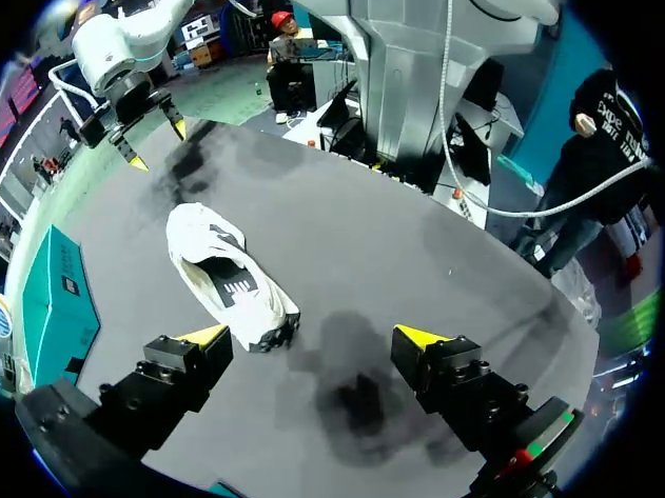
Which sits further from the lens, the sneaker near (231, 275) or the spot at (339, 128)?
The spot at (339, 128).
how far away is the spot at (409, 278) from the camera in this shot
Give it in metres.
~0.316 m.
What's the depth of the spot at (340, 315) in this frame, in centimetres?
~29.3 cm.
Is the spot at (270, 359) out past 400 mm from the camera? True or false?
False.
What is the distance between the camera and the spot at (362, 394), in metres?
~0.242 m.
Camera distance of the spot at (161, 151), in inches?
~19.6 in.
